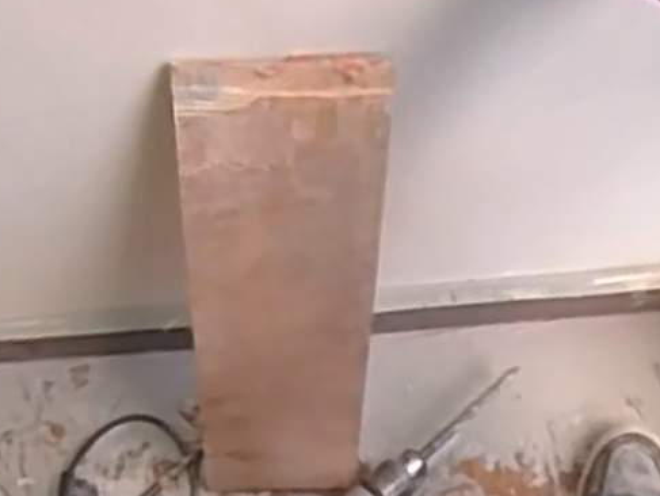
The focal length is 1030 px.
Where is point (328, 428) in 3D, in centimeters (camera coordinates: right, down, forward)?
(-0.1, 15.7, 88.9)

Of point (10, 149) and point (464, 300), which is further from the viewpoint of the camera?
point (464, 300)

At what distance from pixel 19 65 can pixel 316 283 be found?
0.859 feet

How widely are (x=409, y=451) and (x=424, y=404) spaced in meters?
0.076

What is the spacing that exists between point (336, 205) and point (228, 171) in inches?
3.06

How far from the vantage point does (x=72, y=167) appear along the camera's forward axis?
29.52 inches

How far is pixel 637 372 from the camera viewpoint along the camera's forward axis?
1.026 m

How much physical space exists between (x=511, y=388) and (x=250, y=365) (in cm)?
32.1

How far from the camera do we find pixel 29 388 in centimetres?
100.8

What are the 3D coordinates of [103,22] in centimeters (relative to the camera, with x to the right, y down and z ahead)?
(-13.0, -13.0, 59.1)

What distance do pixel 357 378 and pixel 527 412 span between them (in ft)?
0.781

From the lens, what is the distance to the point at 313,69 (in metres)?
0.633

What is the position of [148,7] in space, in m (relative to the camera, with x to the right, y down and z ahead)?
(-0.102, -0.136, 0.580)

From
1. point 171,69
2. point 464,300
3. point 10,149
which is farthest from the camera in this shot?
point 464,300

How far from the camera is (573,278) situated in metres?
0.984

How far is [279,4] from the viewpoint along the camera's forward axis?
59.6cm

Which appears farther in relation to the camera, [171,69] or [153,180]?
[153,180]

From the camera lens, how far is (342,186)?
2.251 ft

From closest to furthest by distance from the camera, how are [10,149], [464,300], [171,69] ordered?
[171,69] → [10,149] → [464,300]

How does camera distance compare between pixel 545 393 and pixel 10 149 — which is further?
pixel 545 393

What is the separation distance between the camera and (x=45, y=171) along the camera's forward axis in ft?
2.474

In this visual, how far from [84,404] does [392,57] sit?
1.693 ft

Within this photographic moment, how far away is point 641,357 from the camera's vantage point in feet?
3.400
